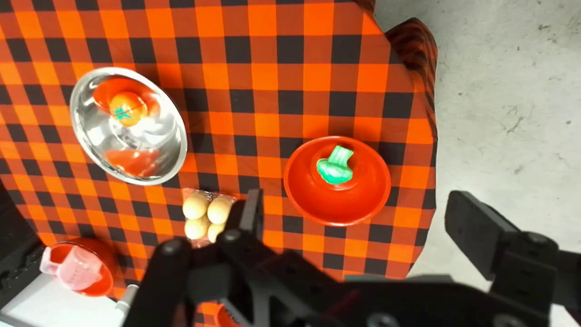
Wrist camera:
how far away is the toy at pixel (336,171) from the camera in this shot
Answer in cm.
51.2 centimetres.
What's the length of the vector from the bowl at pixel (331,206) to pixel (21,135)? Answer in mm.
640 millimetres.
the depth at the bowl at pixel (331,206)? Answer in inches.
22.4 inches.
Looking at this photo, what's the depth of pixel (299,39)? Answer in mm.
481 millimetres.
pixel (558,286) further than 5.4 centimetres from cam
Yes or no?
Yes.
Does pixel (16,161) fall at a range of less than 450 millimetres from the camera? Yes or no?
No.
